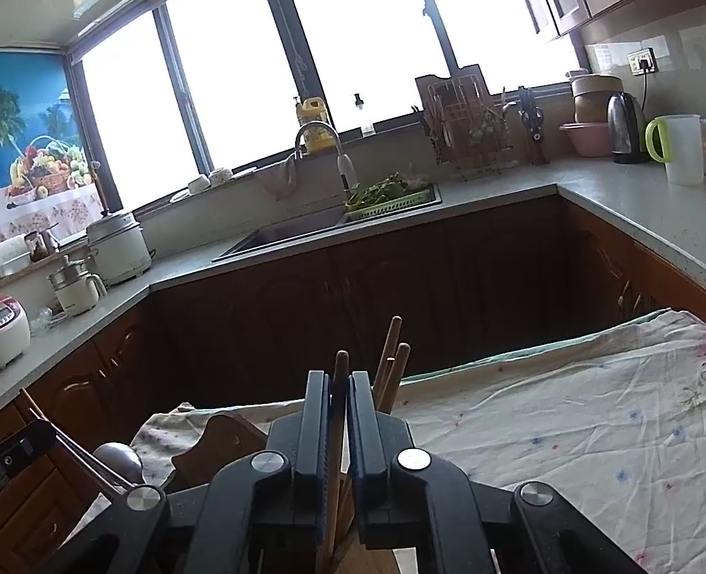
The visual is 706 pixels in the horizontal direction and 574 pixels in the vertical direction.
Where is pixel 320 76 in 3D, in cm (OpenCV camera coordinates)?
(-14.3, -97.6, 168.6)

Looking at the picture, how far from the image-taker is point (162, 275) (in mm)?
1434

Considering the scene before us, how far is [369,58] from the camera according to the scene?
63.80 inches

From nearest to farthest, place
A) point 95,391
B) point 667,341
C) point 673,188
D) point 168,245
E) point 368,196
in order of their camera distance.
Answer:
point 667,341
point 673,188
point 95,391
point 368,196
point 168,245

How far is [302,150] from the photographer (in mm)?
1635

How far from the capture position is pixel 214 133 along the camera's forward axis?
6.171 ft

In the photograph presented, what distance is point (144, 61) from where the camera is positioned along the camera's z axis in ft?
5.730

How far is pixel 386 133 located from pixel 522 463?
4.807 feet

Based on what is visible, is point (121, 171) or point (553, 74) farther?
point (121, 171)

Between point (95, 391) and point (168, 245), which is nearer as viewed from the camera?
point (95, 391)

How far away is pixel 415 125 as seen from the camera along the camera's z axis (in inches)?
59.65

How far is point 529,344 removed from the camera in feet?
3.959

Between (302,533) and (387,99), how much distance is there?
1.839 m

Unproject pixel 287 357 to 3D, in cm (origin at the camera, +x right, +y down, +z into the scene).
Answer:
(-22.5, 24.4, 137.4)

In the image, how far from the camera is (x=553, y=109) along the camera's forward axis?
1335mm

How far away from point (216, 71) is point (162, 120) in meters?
0.409

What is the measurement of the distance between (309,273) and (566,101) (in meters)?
1.204

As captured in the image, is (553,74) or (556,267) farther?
(553,74)

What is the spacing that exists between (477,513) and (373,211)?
122.3cm

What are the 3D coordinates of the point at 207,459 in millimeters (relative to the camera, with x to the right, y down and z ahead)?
(-85, 103, 214)

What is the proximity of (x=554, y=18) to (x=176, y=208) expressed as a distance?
1.872m

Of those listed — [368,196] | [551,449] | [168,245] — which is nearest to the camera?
[551,449]

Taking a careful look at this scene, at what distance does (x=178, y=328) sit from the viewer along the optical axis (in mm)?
1403
